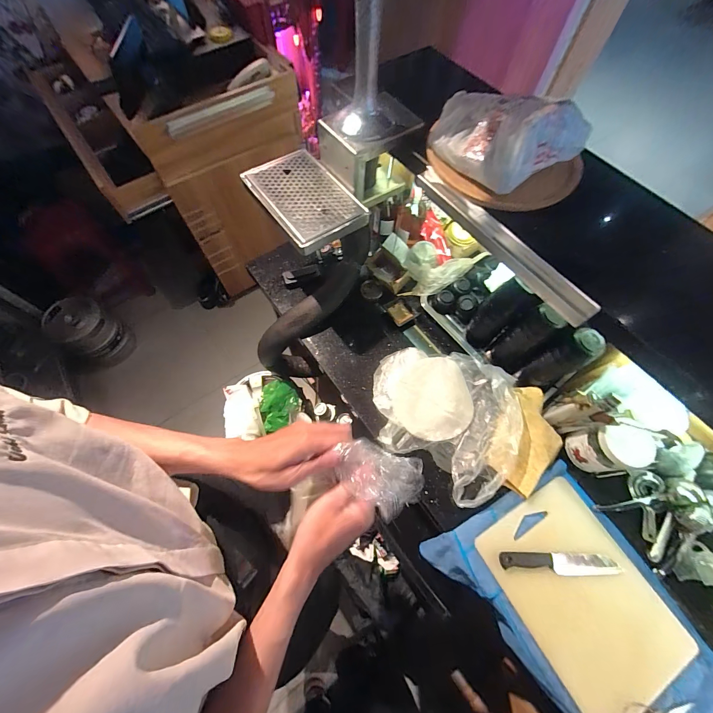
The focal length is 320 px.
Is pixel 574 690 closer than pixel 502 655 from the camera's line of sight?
Yes

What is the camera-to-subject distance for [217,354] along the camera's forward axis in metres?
1.761

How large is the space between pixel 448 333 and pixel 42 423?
76.1cm

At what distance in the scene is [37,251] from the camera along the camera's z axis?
1576 mm

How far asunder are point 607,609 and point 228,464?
28.82 inches

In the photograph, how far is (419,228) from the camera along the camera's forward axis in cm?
88.7

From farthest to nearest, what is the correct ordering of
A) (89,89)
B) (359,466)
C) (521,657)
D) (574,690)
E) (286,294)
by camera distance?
(89,89), (286,294), (521,657), (574,690), (359,466)

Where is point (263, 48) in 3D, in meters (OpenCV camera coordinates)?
(-0.328, -1.089, 1.117)

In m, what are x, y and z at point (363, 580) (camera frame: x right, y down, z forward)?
(0.019, 0.642, 0.906)

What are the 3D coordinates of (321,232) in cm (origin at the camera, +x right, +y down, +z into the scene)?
(-6.9, -24.4, 62.4)

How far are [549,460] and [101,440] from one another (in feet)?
2.443

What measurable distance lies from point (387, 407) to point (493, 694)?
3.583ft

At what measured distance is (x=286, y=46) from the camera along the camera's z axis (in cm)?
160.5

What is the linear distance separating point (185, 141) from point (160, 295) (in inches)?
37.85

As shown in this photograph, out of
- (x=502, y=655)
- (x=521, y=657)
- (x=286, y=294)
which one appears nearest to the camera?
(x=521, y=657)

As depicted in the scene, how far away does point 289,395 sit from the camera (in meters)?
0.911

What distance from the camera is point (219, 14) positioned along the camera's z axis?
4.054 feet

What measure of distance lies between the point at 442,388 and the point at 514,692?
1.084 meters

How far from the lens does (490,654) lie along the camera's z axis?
3.522 ft

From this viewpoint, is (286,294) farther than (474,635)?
No

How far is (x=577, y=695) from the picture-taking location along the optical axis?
0.534 m

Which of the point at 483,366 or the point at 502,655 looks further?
the point at 502,655

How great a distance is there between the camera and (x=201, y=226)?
4.209 ft
